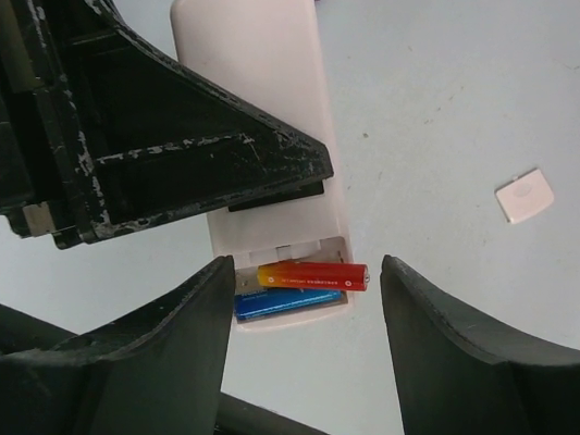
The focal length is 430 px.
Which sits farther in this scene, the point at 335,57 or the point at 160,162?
the point at 335,57

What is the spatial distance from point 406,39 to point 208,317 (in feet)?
1.092

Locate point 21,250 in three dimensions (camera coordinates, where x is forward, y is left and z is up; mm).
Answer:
(343, 212, -26)

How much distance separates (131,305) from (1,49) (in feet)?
0.850

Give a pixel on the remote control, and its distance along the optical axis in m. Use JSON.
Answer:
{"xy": [263, 85], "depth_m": 0.158}

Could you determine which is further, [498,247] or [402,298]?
[498,247]

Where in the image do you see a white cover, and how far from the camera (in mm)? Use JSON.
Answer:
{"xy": [526, 195], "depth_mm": 374}

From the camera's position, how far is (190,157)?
14.9cm

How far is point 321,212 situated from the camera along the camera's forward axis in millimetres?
165

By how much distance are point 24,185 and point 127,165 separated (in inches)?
1.18

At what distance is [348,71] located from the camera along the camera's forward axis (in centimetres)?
36.1

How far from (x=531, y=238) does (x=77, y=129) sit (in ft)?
1.251

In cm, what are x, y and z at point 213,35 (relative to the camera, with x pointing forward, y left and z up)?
(15.5, 2.8, 6.6)

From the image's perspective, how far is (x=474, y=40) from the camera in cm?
36.9

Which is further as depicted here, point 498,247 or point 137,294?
point 498,247

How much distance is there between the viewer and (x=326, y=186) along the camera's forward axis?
0.165 metres

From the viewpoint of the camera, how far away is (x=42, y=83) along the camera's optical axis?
0.129 m

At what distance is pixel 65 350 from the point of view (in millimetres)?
74

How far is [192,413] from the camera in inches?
3.90
